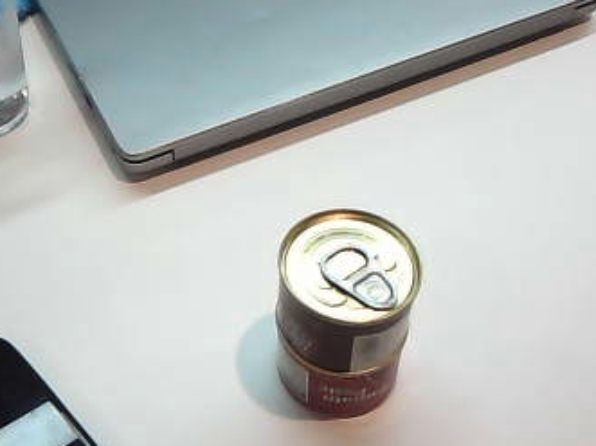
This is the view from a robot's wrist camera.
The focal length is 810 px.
Input: Can you measure point 559,33 to point 173,173, in centimeters?
Output: 26.3
Input: depth check: point 287,312 beyond point 200,299? (Y/N)
Output: N
Input: What's the distance to point 350,98 from the camera position, in centimeters?
Output: 47.2
Input: How far is point 173,173 from me, looking through this camera, in centimeters?
Output: 44.2
Input: how far apart point 350,98 and point 505,283
I need it in centimeters.
Output: 14.0
Input: What's the depth of point 386,180 in this frame, in centimeters?
Output: 44.1
Input: Tell me if point 559,33 is farther away than point 505,283. (Y/N)
Output: Y
